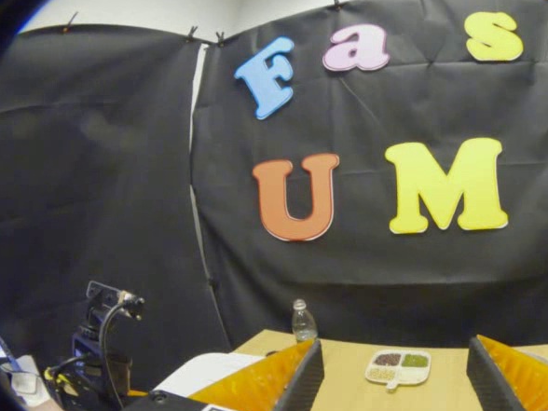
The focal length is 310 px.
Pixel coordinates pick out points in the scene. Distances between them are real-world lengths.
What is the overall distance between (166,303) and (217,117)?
0.834m

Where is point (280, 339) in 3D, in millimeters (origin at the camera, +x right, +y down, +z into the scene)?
(-11, 489, 905)

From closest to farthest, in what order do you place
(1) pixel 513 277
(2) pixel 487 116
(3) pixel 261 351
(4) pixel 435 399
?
(4) pixel 435 399
(1) pixel 513 277
(2) pixel 487 116
(3) pixel 261 351

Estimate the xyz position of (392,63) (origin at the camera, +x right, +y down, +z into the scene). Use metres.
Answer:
(0.343, -0.546, 0.843)

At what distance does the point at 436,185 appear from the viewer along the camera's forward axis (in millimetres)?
779

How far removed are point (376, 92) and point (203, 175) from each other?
28.95 inches

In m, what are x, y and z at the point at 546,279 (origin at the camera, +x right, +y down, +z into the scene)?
(0.751, 0.237, 0.562)

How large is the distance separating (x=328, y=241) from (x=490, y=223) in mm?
509

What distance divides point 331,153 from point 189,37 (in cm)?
89.5

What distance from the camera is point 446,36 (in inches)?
29.31

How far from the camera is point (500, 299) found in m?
0.640

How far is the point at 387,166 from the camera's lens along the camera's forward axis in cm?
86.0

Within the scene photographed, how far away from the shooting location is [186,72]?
1.119 m

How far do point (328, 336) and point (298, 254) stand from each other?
0.342 metres

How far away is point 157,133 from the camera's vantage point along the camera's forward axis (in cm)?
110.2

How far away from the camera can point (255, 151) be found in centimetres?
107.7

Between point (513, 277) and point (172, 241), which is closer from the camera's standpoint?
point (513, 277)

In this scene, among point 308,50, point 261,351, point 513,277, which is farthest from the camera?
point 308,50

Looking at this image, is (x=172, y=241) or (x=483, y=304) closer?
(x=483, y=304)

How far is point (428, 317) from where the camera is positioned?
760 millimetres

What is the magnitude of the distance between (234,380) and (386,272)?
828 mm

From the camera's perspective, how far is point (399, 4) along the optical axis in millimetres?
826

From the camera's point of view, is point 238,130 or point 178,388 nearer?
point 178,388
